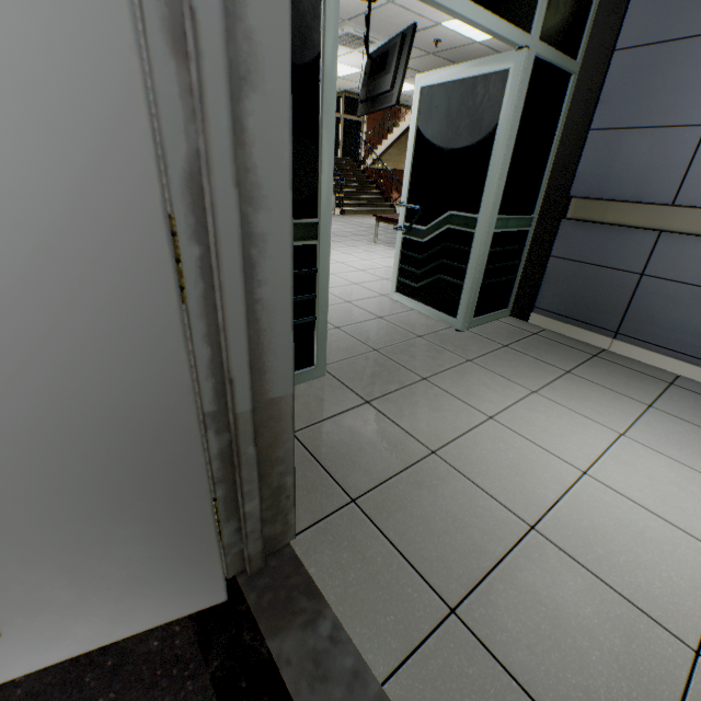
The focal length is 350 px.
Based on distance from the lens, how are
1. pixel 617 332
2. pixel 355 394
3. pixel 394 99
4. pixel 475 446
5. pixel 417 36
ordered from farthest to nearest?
pixel 417 36, pixel 394 99, pixel 617 332, pixel 355 394, pixel 475 446

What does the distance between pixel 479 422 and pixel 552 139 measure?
2521 mm

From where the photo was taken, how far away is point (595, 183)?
110 inches

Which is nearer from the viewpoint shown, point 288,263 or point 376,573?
point 288,263

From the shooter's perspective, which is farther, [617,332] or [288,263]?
[617,332]

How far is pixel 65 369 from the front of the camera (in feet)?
2.03

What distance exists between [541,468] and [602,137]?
2.63 meters

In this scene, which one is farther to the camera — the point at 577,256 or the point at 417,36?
the point at 417,36

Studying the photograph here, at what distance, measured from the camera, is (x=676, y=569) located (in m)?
1.26

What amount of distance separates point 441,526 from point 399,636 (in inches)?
16.7

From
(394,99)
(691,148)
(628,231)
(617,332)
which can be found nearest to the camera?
(691,148)

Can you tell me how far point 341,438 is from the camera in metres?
1.76

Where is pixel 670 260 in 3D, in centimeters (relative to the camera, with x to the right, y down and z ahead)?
(233, -66, 255)

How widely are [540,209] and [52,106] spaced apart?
11.5 ft

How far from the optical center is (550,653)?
1.01m

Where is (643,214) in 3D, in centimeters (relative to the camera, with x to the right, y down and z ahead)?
(214, -100, 256)

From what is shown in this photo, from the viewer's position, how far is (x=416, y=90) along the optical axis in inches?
118

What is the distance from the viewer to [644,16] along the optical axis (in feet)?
7.79

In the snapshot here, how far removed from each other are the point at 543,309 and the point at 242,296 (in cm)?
332

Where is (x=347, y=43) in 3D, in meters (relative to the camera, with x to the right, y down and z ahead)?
(-0.05, -5.37, 6.13)

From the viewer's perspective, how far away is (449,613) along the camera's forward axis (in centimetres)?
108

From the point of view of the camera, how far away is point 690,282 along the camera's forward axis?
2492mm

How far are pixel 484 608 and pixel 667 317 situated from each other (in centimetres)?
271
